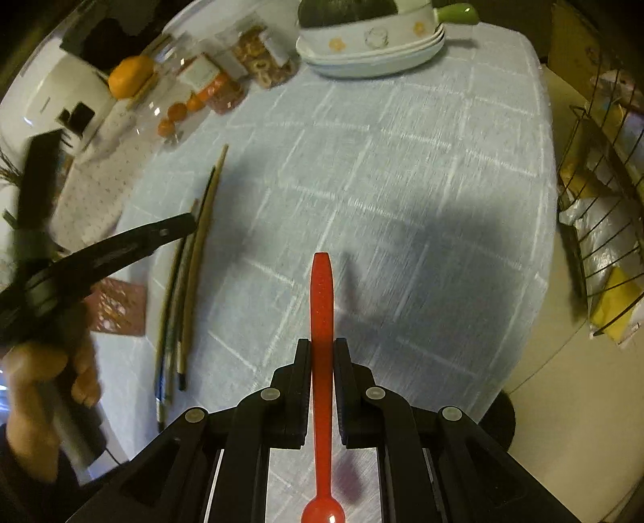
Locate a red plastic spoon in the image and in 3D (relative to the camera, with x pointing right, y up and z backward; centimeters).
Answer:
(322, 297), at (-0.1, -0.7, -12.4)

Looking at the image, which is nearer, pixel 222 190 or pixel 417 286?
pixel 417 286

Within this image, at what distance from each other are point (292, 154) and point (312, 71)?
15.1cm

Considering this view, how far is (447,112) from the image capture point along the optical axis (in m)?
0.15

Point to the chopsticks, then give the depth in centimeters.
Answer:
[192,265], 22.1 centimeters

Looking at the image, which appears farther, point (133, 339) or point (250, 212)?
point (133, 339)

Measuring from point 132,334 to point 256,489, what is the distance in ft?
0.96

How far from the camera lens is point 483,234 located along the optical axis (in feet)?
0.43

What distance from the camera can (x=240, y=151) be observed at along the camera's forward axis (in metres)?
0.24

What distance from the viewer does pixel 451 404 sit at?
4.79 inches

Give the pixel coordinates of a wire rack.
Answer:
(603, 225)

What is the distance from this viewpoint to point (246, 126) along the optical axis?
0.24 m

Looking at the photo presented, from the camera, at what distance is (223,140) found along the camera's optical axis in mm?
256

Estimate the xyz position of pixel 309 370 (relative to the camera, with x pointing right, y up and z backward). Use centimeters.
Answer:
(-0.6, -3.5, -9.6)

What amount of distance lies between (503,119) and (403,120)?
0.09m

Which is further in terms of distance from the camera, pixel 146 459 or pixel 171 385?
pixel 171 385

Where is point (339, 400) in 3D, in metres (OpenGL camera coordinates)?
(0.006, -0.041, -0.080)

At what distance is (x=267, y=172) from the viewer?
0.21 metres

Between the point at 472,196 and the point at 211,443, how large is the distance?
0.623 feet

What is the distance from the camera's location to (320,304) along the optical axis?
0.403ft
